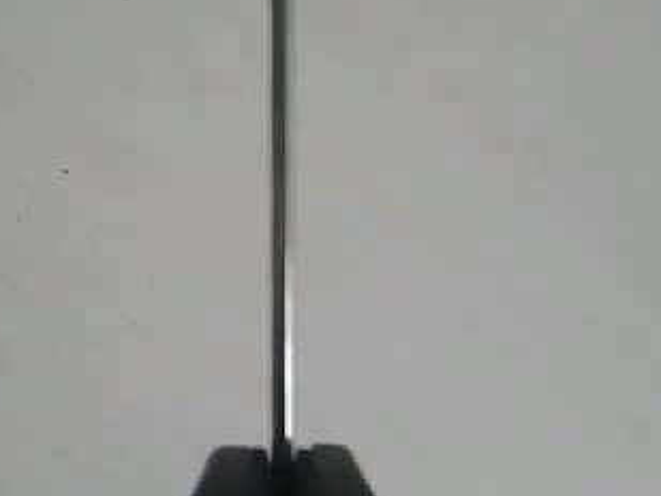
Q: Distance of the thin metal skewer from camera < 15 centimetres? (Y/N)
A: N
Q: depth of the spot at pixel (394, 300)
A: Around 31.2 centimetres
